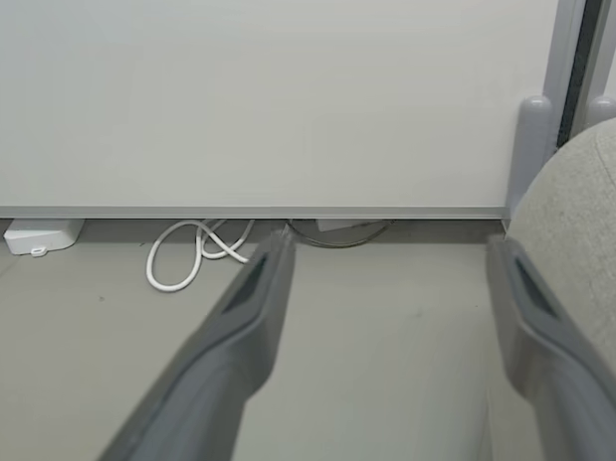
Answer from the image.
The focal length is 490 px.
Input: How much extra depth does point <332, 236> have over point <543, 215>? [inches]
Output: 18.7 inches
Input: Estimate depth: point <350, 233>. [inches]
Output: 29.5 inches
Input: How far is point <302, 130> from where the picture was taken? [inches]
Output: 24.5 inches
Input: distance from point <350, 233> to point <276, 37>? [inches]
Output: 12.3 inches
